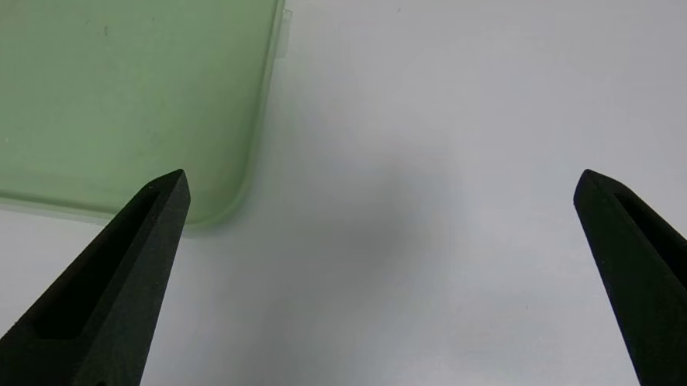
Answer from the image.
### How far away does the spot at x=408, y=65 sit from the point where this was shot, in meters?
around 0.294 m

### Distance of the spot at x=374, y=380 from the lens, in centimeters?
around 25.7 cm

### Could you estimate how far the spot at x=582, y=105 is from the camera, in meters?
around 0.283 m

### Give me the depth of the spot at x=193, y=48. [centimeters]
around 30.1 cm

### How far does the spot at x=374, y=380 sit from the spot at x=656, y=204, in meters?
around 0.177 m

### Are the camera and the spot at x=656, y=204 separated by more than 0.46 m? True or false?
false

